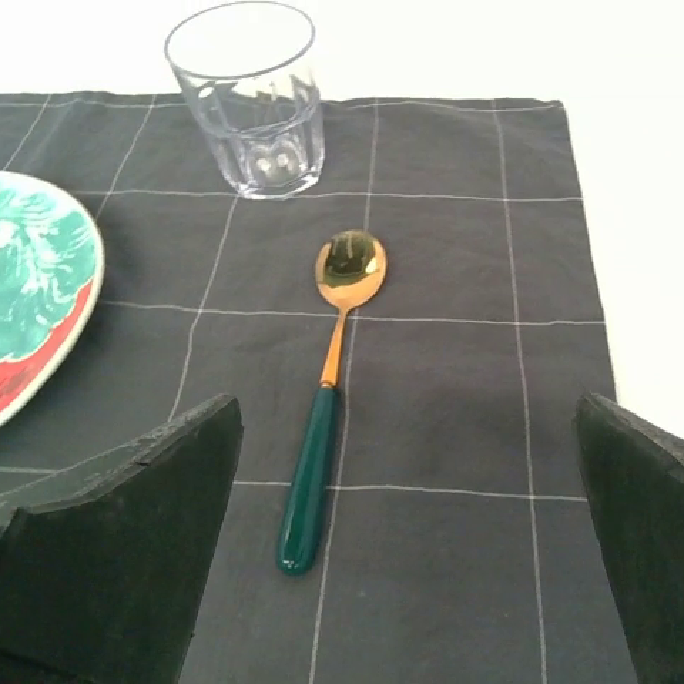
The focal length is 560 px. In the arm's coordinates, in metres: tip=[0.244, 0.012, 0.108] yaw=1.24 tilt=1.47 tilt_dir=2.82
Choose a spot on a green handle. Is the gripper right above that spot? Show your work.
Green handle: pixel (305, 512)
Spot straight below the gripper: (418, 518)
Offset right in the picture: about -0.048 m
Offset up in the picture: about 0.001 m
Picture right, in the arm's axes = (cos(yaw), sin(yaw)) = (cos(1.24), sin(1.24)) = (0.325, 0.946)
Picture up, in the arm's axes = (-sin(yaw), cos(yaw)) = (-0.946, 0.325)
Move = offset right * picture right + offset up * picture up = -0.048 * (0.325, 0.946) + 0.001 * (-0.946, 0.325) = (-0.017, -0.045) m
New position = tip + move = (0.244, 0.012) + (-0.017, -0.045) = (0.227, -0.033) m
Length of the move = sqrt((-0.017)^2 + (-0.045)^2) = 0.048 m
Lined up (within 0.02 m)? 0.048 >= 0.02, so no
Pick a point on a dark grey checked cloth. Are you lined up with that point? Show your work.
Dark grey checked cloth: pixel (458, 573)
Spot straight below the gripper: (418, 518)
Offset right in the picture: about 0.016 m
Offset up in the picture: about -0.023 m
Picture right, in the arm's axes = (cos(yaw), sin(yaw)) = (cos(1.24), sin(1.24)) = (0.325, 0.946)
Picture up, in the arm's axes = (-sin(yaw), cos(yaw)) = (-0.946, 0.325)
Move = offset right * picture right + offset up * picture up = 0.016 * (0.325, 0.946) + (-0.023) * (-0.946, 0.325) = (0.027, 0.008) m
New position = tip + move = (0.244, 0.012) + (0.027, 0.008) = (0.271, 0.020) m
Length of the move = sqrt(0.027^2 + 0.008^2) = 0.028 m
Lined up (within 0.02 m)? 0.028 >= 0.02, so no
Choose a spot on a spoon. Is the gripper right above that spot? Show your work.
Spoon: pixel (349, 270)
Spot straight below the gripper: (418, 518)
Offset right in the picture: about -0.035 m
Offset up in the picture: about 0.129 m
Picture right, in the arm's axes = (cos(yaw), sin(yaw)) = (cos(1.24), sin(1.24)) = (0.325, 0.946)
Picture up, in the arm's axes = (-sin(yaw), cos(yaw)) = (-0.946, 0.325)
Move = offset right * picture right + offset up * picture up = -0.035 * (0.325, 0.946) + 0.129 * (-0.946, 0.325) = (-0.133, 0.009) m
New position = tip + move = (0.244, 0.012) + (-0.133, 0.009) = (0.111, 0.021) m
Length of the move = sqrt((-0.133)^2 + 0.009^2) = 0.133 m
Lined up (within 0.02 m)? 0.133 >= 0.02, so no
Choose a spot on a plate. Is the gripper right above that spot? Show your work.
Plate: pixel (27, 242)
Spot straight below the gripper: (418, 518)
Offset right in the picture: about -0.227 m
Offset up in the picture: about 0.158 m
Picture right, in the arm's axes = (cos(yaw), sin(yaw)) = (cos(1.24), sin(1.24)) = (0.325, 0.946)
Picture up, in the arm's axes = (-sin(yaw), cos(yaw)) = (-0.946, 0.325)
Move = offset right * picture right + offset up * picture up = -0.227 * (0.325, 0.946) + 0.158 * (-0.946, 0.325) = (-0.223, -0.163) m
New position = tip + move = (0.244, 0.012) + (-0.223, -0.163) = (0.021, -0.151) m
Length of the move = sqrt((-0.223)^2 + (-0.163)^2) = 0.276 m
Lined up (within 0.02 m)? 0.276 >= 0.02, so no
